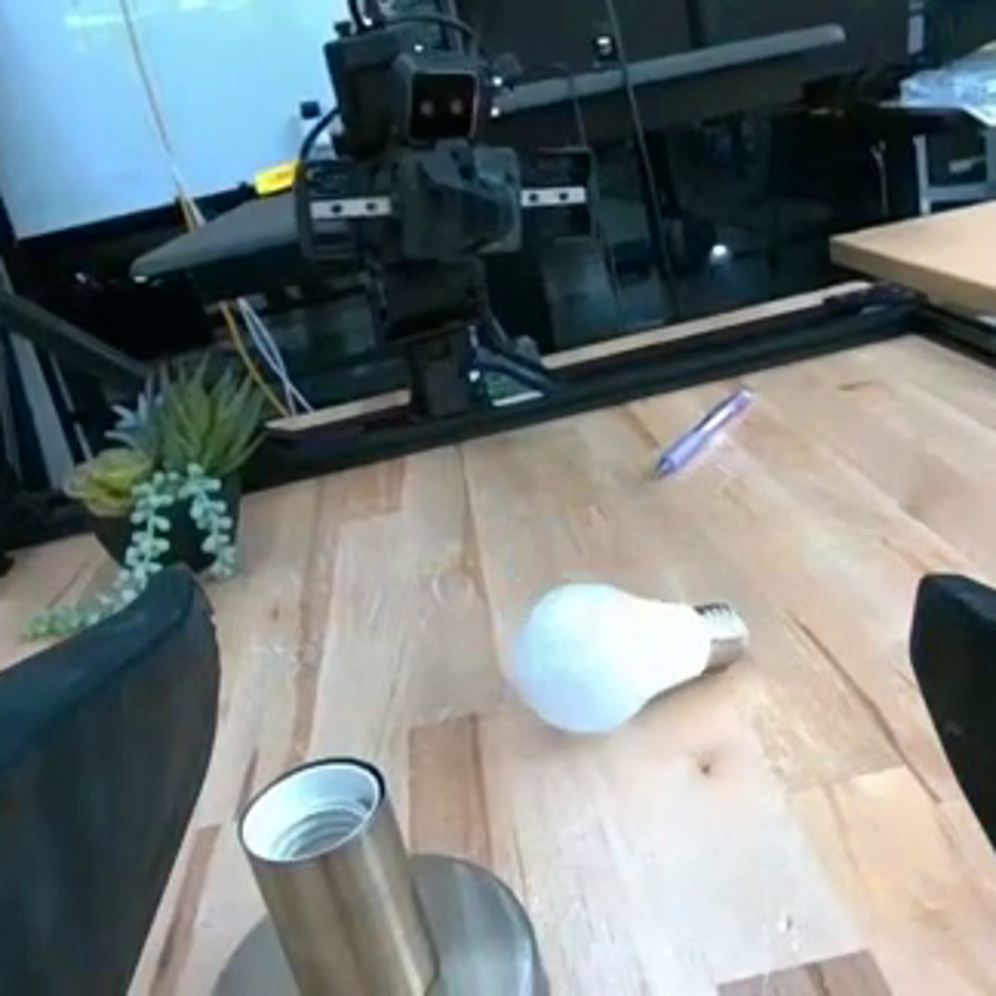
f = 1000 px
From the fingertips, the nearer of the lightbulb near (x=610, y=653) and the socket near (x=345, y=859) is the socket.
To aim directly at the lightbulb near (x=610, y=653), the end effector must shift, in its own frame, down.
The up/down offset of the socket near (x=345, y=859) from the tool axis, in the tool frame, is 4.6 inches down.
